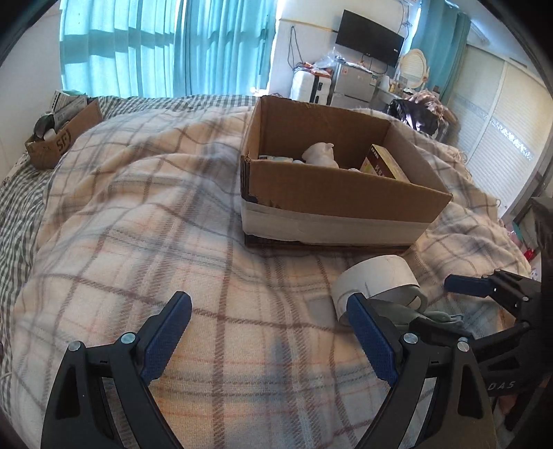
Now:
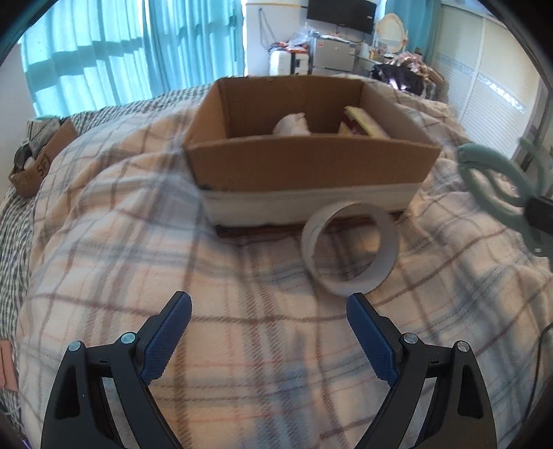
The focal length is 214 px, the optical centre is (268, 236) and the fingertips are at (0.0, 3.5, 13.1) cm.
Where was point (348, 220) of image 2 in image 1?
[362, 248]
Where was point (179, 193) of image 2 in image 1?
[213, 199]
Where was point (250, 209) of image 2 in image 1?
[286, 226]
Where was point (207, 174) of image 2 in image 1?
[258, 189]
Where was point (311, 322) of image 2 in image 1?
[329, 331]
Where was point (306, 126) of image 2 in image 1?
[333, 156]
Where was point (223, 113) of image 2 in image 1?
[260, 131]
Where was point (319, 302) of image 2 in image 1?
[336, 315]
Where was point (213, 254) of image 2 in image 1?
[244, 261]
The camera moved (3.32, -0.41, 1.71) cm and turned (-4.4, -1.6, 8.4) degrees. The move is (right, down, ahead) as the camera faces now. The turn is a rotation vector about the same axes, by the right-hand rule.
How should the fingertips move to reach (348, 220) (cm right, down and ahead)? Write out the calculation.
Same point in image 1: (362, 248)
Lens distortion: too large to triangulate
Depth by eye ≈ 21.1 cm
Right of the camera ≈ 8.3 cm
Down from the camera ≈ -1.7 cm
From the fingertips = (right, down, depth) - fingertips = (8.3, -1.7, 21.1) - (0.0, 3.5, 13.1) = (8.3, -5.2, 8.0) cm
Between the fingers? no
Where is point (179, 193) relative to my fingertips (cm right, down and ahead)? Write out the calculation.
Same point in image 1: (213, 199)
Lens distortion: too large to triangulate
Depth by eye ≈ 21.0 cm
Right of the camera ≈ -9.5 cm
Down from the camera ≈ -4.6 cm
From the fingertips = (right, down, depth) - fingertips = (-9.5, -4.6, 21.0) - (0.0, 3.5, 13.1) = (-9.5, -8.1, 7.9) cm
Between the fingers? no
